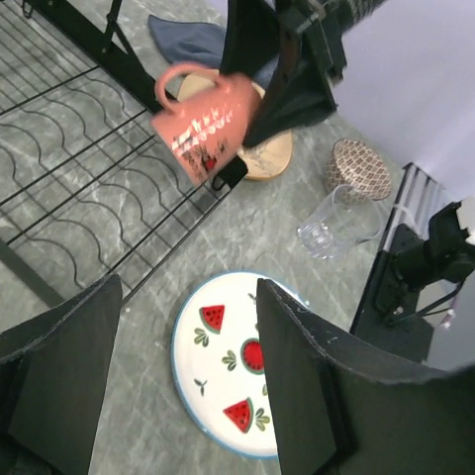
Q: how far forward must the claw go to be level with the stubby handle at (x=159, y=84)
A: approximately 19.9cm
Q: Left of the end effector or right of it, where's the stubby handle at (x=159, y=84)?
A: left
